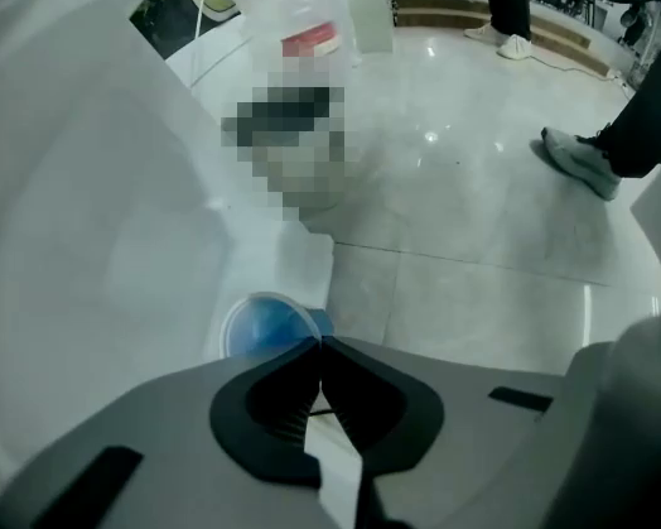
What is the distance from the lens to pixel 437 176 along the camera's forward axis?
14.86 inches

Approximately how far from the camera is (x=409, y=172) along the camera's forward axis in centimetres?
40.1

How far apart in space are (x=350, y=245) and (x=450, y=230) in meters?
0.215

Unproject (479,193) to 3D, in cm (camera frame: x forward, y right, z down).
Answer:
(34.2, 32.5, -14.5)

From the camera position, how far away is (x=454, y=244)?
354mm

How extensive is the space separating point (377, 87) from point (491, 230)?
1.829 feet

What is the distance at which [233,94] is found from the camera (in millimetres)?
367

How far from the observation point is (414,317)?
1.155 ft

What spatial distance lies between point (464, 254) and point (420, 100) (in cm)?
47.1

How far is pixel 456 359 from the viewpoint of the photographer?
0.314m

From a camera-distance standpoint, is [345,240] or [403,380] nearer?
[403,380]

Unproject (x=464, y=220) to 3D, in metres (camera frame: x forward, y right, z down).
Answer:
(0.351, 0.281, -0.087)

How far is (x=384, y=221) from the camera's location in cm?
40.7

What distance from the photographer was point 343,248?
0.421 meters

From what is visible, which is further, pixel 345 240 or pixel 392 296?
pixel 345 240

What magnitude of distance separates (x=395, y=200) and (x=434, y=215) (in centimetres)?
9.1

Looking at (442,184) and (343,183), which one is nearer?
(442,184)
